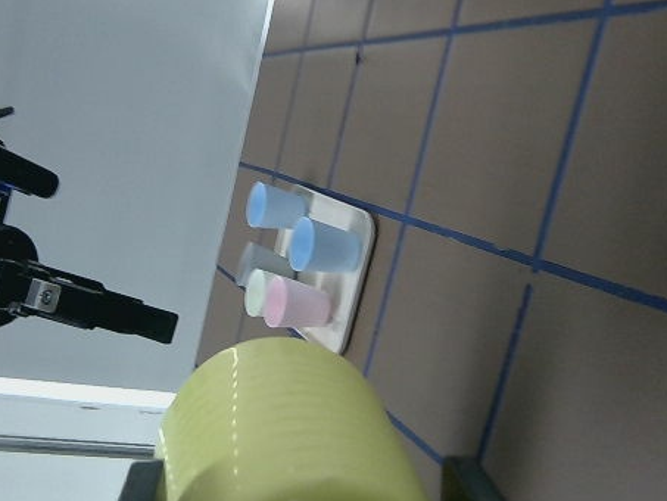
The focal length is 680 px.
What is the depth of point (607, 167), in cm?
59.9
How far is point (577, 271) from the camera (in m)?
0.611
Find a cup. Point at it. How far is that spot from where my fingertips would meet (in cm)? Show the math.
Where the fingertips would meet: pixel (303, 492), depth ≈ 16.0 cm
Cup: pixel (320, 246), depth ≈ 93.9 cm
Ahead = object depth - fingertip depth = 93.9 - 16.0 = 77.9 cm
Right of the fingertips ≈ 8.0 cm
Down from the fingertips ≈ -5.7 cm
Distance = √(ahead² + right² + down²) = √(77.9² + 8.0² + (-5.7)²) = 78.5 cm
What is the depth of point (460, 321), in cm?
75.1
